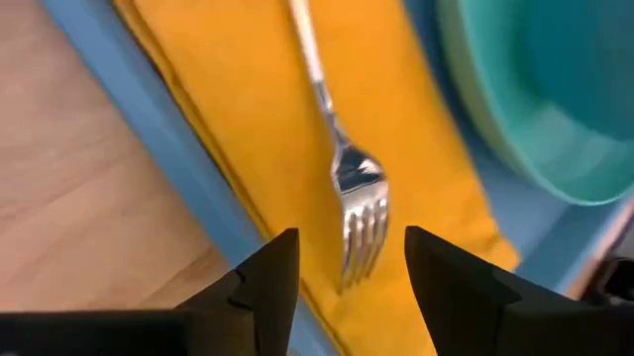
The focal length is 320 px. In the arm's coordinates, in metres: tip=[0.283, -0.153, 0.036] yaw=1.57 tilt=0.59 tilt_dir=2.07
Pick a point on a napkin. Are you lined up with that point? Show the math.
Napkin: at (221, 44)
Going straight down, the gripper lands at: (308, 222)
Error right in the picture ~ -0.033 m
Error up in the picture ~ 0.068 m
Picture right, in the arm's axes = (cos(yaw), sin(yaw)) = (cos(1.57), sin(1.57)) = (0.001, 1.000)
Picture up, in the arm's axes = (-sin(yaw), cos(yaw)) = (-1.000, 0.001)
Move = error right * picture right + error up * picture up = -0.033 * (0.001, 1.000) + 0.068 * (-1.000, 0.001) = (-0.068, -0.033) m
New position = tip + move = (0.283, -0.153) + (-0.068, -0.033) = (0.215, -0.186) m
Distance to move = sqrt((-0.068)**2 + (-0.033)**2) = 0.076 m
Lined up (within 0.02 m)? 0.076 >= 0.02, so no
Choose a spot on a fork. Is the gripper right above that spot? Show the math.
Fork: at (358, 176)
Going straight down, the gripper lands at: (308, 222)
Error right in the picture ~ 0.014 m
Error up in the picture ~ 0.019 m
Picture right, in the arm's axes = (cos(yaw), sin(yaw)) = (cos(1.57), sin(1.57)) = (0.001, 1.000)
Picture up, in the arm's axes = (-sin(yaw), cos(yaw)) = (-1.000, 0.001)
Move = error right * picture right + error up * picture up = 0.014 * (0.001, 1.000) + 0.019 * (-1.000, 0.001) = (-0.019, 0.014) m
New position = tip + move = (0.283, -0.153) + (-0.019, 0.014) = (0.264, -0.139) m
Distance to move = sqrt((-0.019)**2 + 0.014**2) = 0.024 m
Lined up (within 0.02 m)? 0.024 >= 0.02, so no
